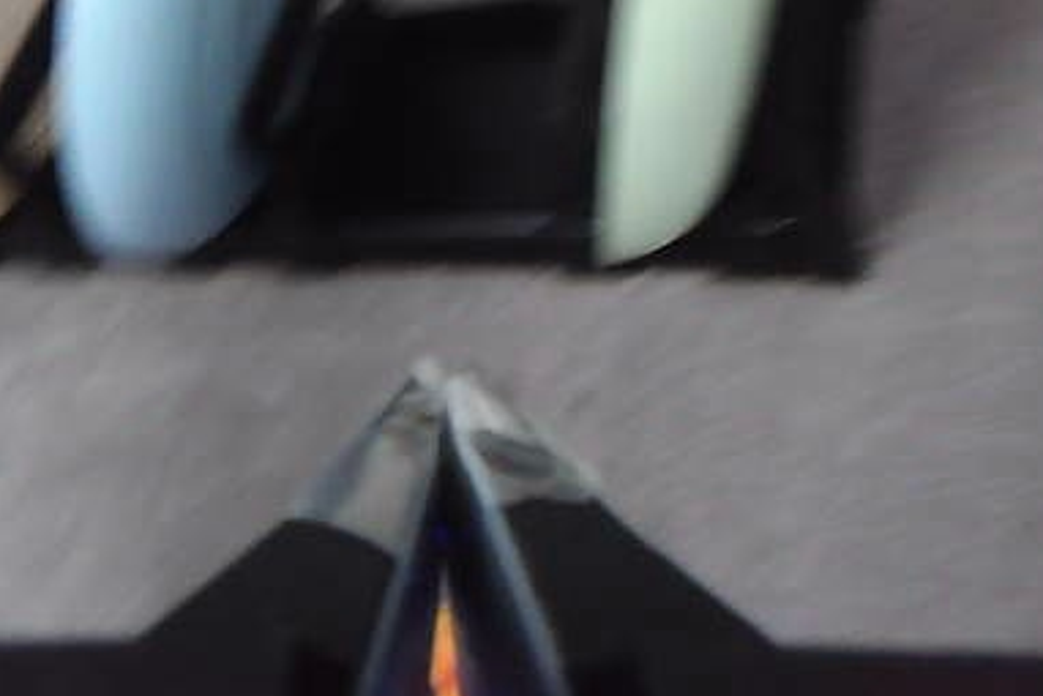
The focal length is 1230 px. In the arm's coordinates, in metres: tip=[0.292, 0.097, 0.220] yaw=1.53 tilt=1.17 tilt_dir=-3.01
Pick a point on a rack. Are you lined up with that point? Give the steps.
Rack: at (454, 132)
Going straight down, the gripper lands: below the image
Error right in the image ≈ -0.070 m
Error up in the image ≈ 0.244 m
Image right, in the arm's axes = (cos(yaw), sin(yaw)) = (cos(1.53), sin(1.53)) = (0.041, 0.999)
Image up, in the arm's axes = (-sin(yaw), cos(yaw)) = (-0.999, 0.041)
Move = error right × image right + error up × image up = -0.070 × (0.041, 0.999) + 0.244 × (-0.999, 0.041) = (-0.247, -0.060) m
Target = tip + move = (0.292, 0.097) + (-0.247, -0.060) = (0.045, 0.037) m
Length of the move = √((-0.247)² + (-0.060)²) = 0.254 m
Lined up (within 0.02 m)? 0.254 ≥ 0.02, so no
